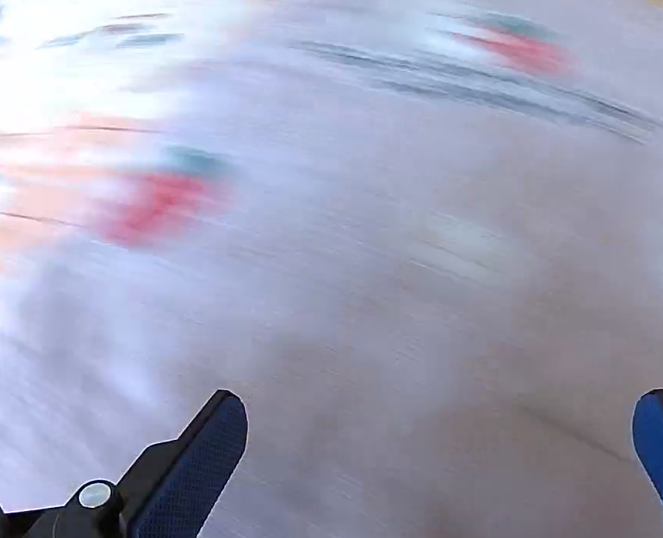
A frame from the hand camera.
Given the spot at pixel (125, 487) and the spot at pixel (288, 157), the farther one from the lens is the spot at pixel (288, 157).
The spot at pixel (119, 171) is at a depth of 0.24 m.
Between the spot at pixel (596, 129) and the spot at pixel (545, 72), the one that lies farther from the camera is the spot at pixel (545, 72).
As the crow flies, the spot at pixel (119, 171) to the spot at pixel (545, 72) is 0.30 m.
